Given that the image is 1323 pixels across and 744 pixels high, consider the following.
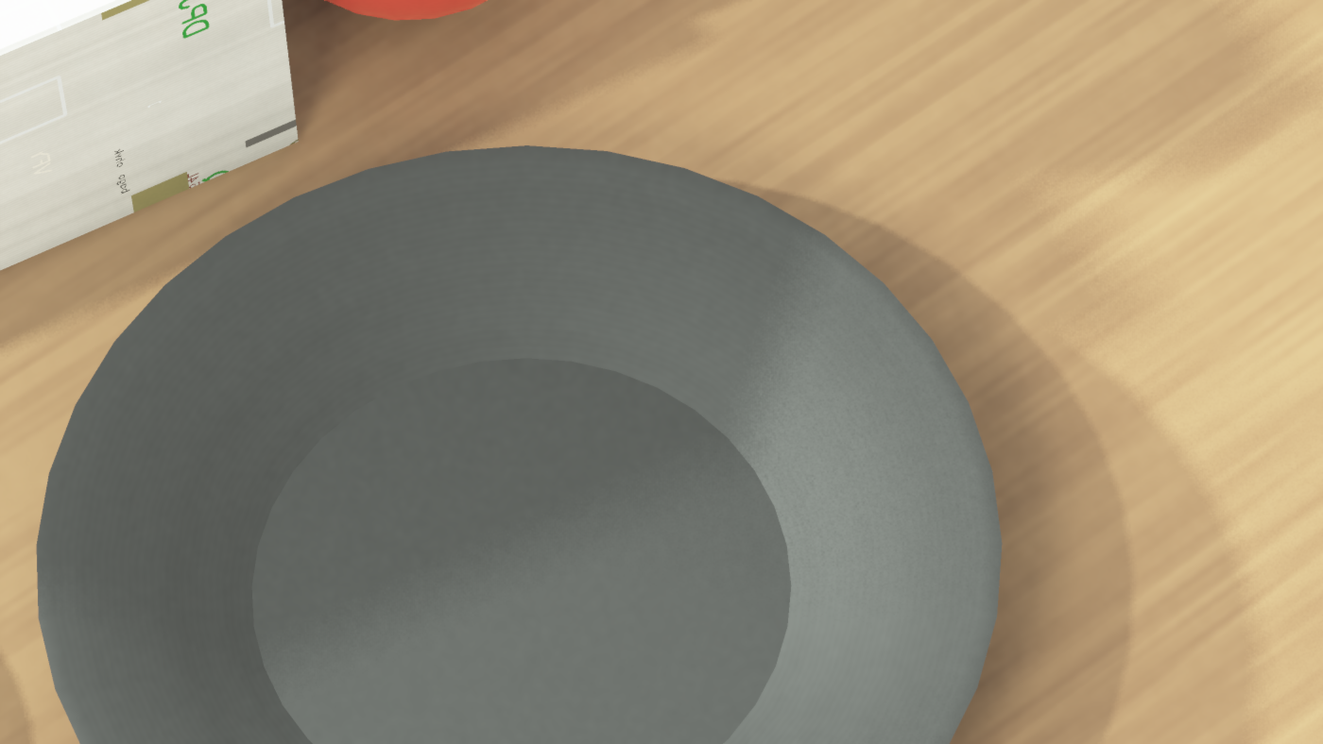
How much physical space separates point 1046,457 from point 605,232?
3.67 inches

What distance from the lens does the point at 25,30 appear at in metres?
1.013

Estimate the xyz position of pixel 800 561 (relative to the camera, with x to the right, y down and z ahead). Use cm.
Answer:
(2.6, 3.5, 102.4)

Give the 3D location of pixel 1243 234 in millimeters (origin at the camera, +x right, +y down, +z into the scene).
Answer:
(111, -26, 1067)

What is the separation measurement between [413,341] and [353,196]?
30 millimetres

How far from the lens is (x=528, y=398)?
1.045m

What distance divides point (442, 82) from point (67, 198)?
80 mm

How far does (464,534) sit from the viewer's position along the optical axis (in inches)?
40.52

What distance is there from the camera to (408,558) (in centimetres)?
102.7

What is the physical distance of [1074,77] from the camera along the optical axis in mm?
1087

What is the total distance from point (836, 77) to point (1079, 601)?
0.125 meters

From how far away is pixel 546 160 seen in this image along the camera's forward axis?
1.055m

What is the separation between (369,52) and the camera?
3.583 ft

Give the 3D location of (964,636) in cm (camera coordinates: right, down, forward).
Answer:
(5.4, 4.8, 100.0)

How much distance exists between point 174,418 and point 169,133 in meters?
0.060

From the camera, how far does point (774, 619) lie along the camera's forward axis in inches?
40.11

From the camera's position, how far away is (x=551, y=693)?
101.1 centimetres

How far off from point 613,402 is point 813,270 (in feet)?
0.147
